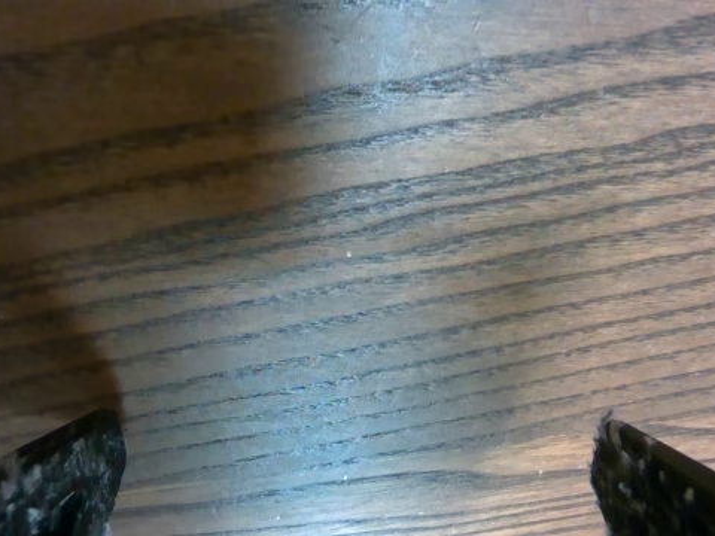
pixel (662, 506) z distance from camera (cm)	7.5
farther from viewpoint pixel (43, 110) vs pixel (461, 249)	pixel (461, 249)
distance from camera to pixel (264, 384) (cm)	10.6
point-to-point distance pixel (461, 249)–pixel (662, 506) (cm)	5.6
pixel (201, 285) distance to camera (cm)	9.5
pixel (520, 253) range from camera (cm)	10.5
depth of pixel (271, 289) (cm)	9.8
